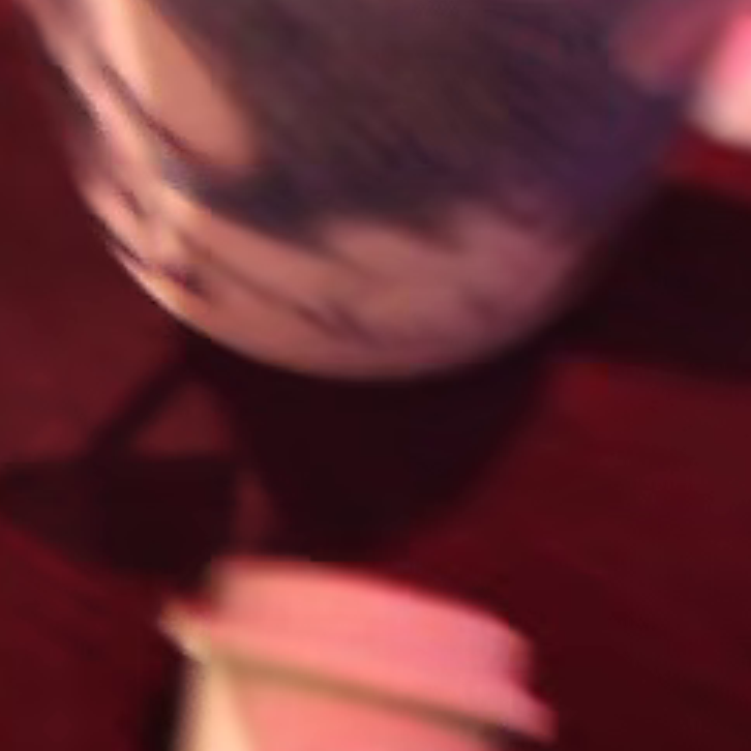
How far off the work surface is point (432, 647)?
about 2.8 cm
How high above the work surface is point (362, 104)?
about 6.0 cm
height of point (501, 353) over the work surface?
about 0.0 cm
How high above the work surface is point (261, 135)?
about 5.2 cm
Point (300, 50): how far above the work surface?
about 6.6 cm
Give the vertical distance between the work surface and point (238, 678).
about 2.7 cm
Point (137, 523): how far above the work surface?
about 0.0 cm
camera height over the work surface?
about 15.5 cm
